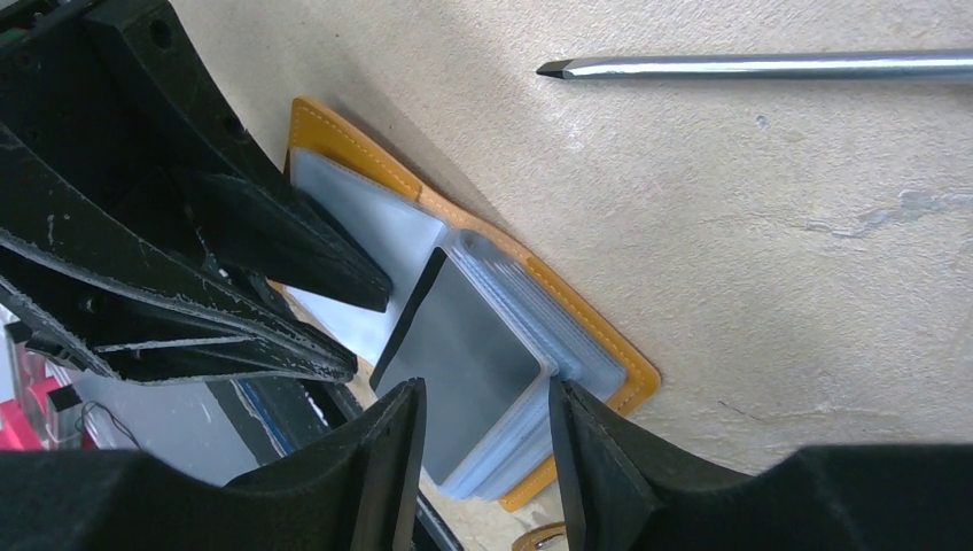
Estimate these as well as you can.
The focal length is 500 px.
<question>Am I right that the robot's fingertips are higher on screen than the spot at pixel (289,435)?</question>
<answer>yes</answer>
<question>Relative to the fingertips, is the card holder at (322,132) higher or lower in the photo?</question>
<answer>higher</answer>
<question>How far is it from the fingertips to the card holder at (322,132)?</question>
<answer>about 11 cm</answer>
